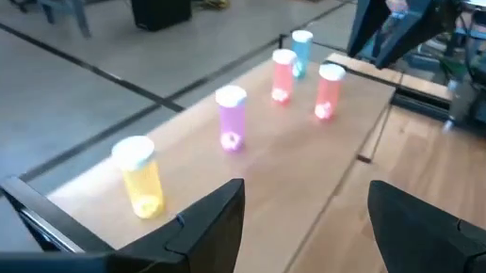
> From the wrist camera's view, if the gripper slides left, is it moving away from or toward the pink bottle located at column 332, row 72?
away from
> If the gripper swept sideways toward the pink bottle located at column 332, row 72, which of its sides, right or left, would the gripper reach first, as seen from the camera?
left
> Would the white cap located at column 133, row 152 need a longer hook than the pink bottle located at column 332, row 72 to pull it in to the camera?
no
